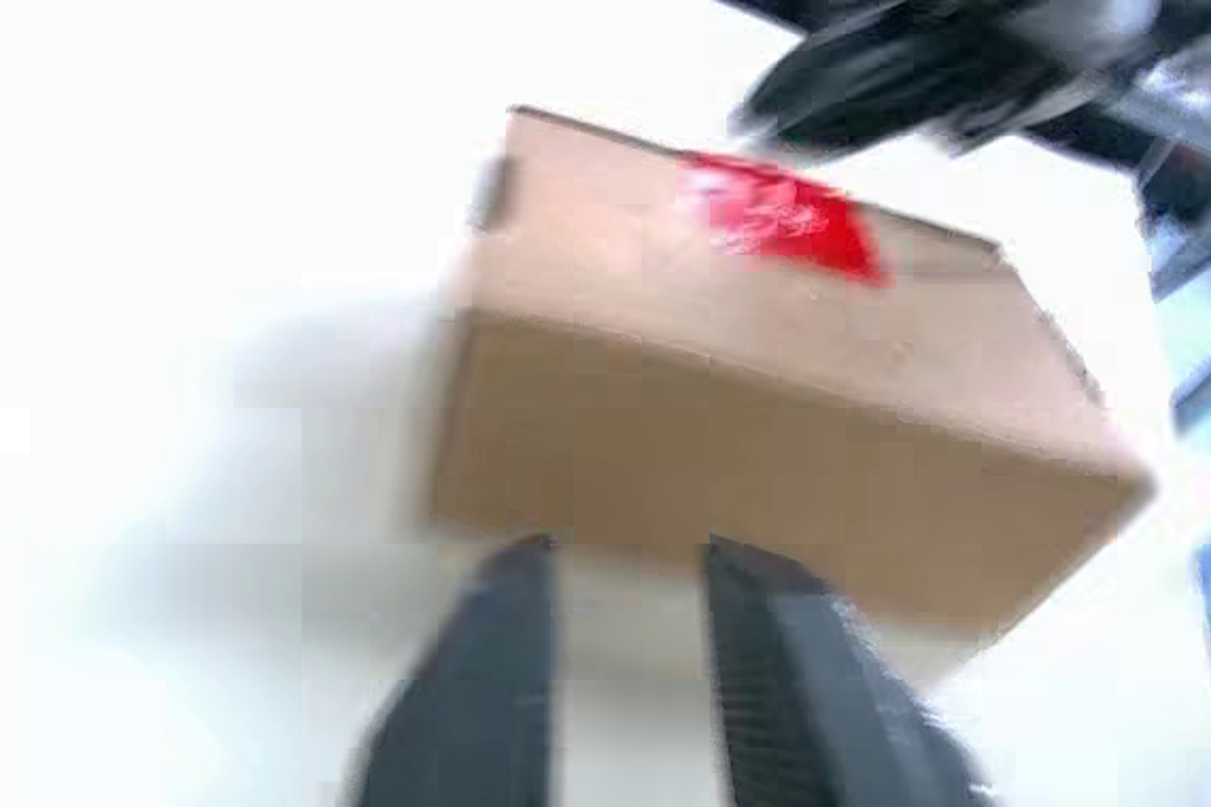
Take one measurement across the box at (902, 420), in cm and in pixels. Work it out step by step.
Physical size ≈ 13.9 cm
Edges: (459, 308), (1147, 482)
Size in pixels = √((1147 - 459)² + (482 - 308)²) = 710 px
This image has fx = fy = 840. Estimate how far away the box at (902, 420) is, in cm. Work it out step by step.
Distance from the camera = focal length · physical size / size in pixels = 840 · 13.9 / 710 = 16.4 cm
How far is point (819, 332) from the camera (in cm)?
16.9
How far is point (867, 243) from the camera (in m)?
0.203
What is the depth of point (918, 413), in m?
0.158
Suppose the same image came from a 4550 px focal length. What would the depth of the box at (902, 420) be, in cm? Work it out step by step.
Distance from the camera = focal length · physical size / size in pixels = 4550 · 13.9 / 710 = 89.1 cm
